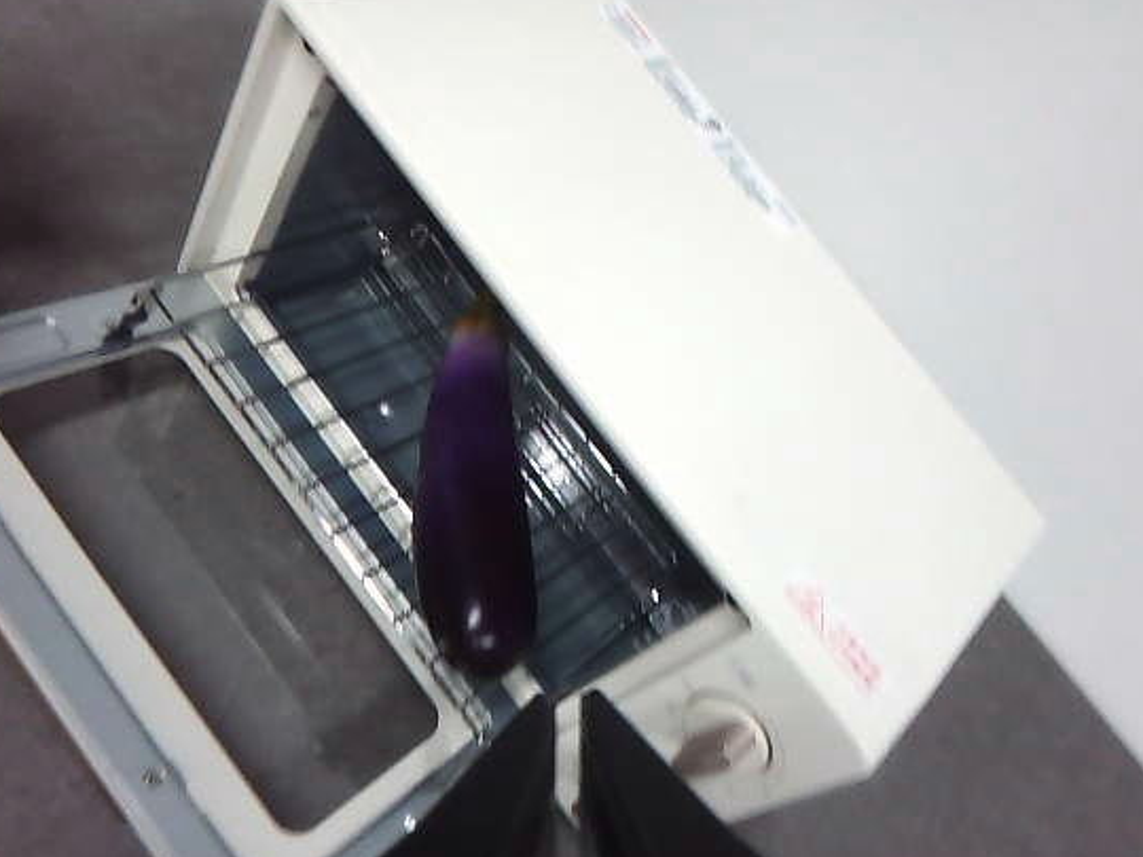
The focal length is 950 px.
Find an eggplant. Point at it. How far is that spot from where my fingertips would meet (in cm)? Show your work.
Where the fingertips would meet: pixel (570, 721), depth ≈ 12.3 cm
Eggplant: pixel (470, 500), depth ≈ 40.2 cm
Ahead = object depth - fingertip depth = 40.2 - 12.3 = 27.9 cm
Right of the fingertips ≈ -4.0 cm
Down from the fingertips ≈ -2.6 cm
Straight-line distance = √(ahead² + right² + down²) = √(27.9² + (-4.0)² + (-2.6)²) = 28.3 cm
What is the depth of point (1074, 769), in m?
0.711
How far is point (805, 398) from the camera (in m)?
0.403
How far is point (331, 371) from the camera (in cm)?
49.0
